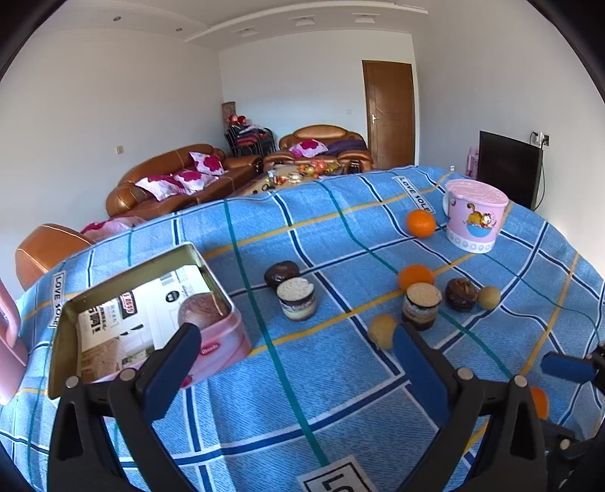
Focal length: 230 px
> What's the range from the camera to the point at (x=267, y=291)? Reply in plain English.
243 mm.
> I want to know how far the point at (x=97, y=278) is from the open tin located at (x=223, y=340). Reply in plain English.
247 mm
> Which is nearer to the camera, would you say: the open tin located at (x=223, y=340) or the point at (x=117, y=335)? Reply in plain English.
Pretty sure it's the open tin located at (x=223, y=340).
